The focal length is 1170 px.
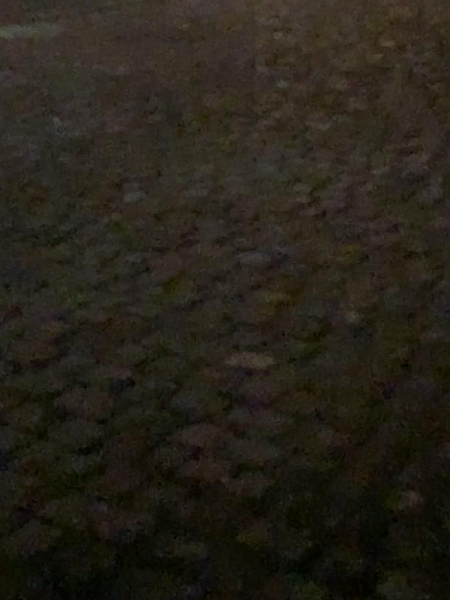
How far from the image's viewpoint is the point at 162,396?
3015 mm

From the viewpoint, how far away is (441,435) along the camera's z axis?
2.74m

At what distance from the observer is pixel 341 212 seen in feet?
14.0

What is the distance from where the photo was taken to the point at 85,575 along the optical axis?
2.32 meters

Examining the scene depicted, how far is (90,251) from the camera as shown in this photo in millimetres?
4035

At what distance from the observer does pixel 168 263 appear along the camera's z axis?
12.8 feet

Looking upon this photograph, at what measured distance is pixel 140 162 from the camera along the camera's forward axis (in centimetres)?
500

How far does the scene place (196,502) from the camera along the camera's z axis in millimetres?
2533

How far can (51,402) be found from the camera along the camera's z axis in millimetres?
3025
